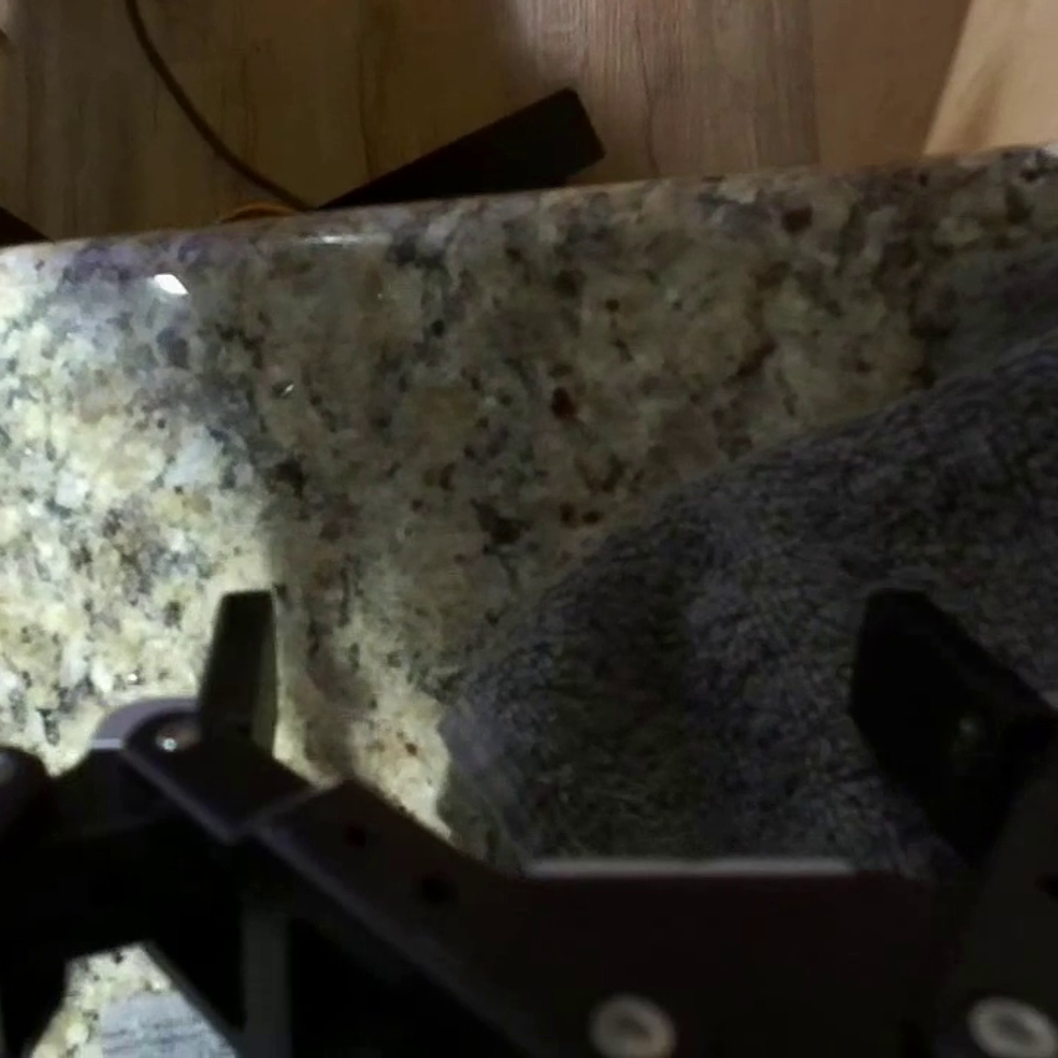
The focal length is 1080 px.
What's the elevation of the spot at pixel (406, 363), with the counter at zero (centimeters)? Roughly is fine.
0

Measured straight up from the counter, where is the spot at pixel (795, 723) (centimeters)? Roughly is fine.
2

